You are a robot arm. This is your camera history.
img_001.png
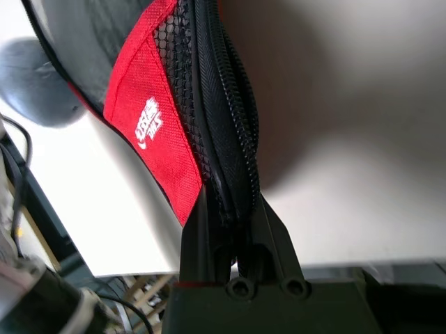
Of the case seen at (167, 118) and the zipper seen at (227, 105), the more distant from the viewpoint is the case.
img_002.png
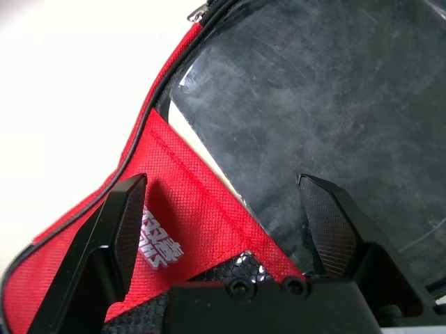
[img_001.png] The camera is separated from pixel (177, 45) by 9.9 centimeters.
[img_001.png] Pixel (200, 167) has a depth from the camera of 10.9 centimeters.
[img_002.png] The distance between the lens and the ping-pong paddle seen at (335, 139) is 12.9 centimeters.
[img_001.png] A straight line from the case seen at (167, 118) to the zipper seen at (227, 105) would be 3.5 centimeters long.
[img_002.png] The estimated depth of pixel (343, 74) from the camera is 13.1 centimeters.
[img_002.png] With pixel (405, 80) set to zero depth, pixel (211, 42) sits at 2.1 centimeters.
